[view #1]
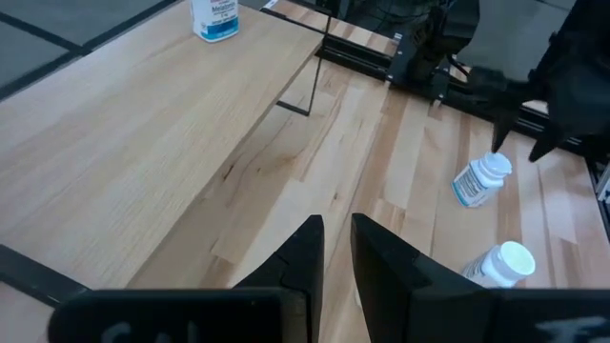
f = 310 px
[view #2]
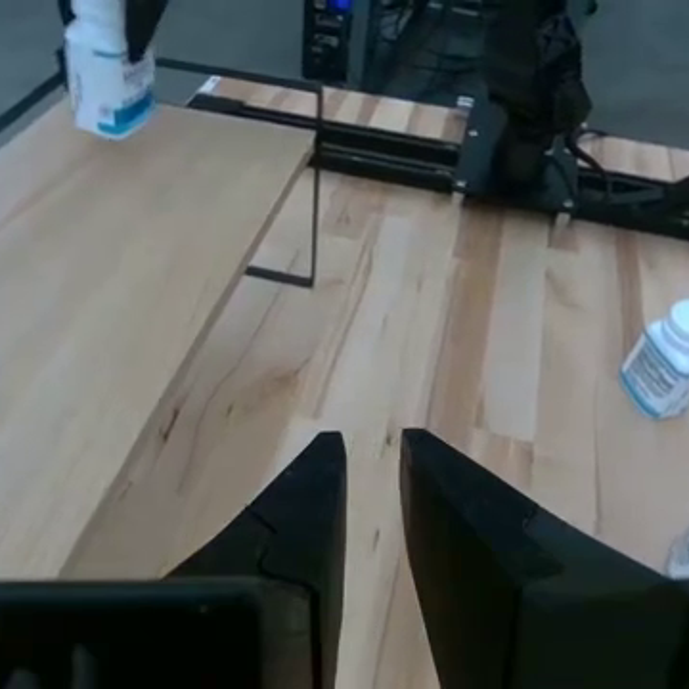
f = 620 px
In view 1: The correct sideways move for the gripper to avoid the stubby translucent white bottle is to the left.
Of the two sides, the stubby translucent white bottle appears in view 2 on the left.
